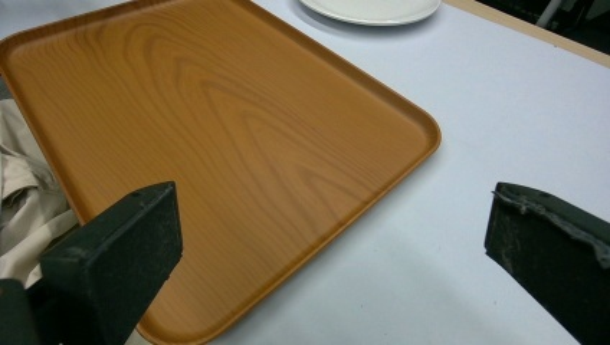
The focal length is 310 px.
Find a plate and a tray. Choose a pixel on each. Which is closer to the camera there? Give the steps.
Plate: at (390, 15), depth ≈ 41.4 cm
Tray: at (180, 91), depth ≈ 29.5 cm
Compare the depths: 29.5 < 41.4
Answer: tray
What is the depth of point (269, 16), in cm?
37.6
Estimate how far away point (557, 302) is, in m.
0.069
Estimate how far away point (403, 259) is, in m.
0.207
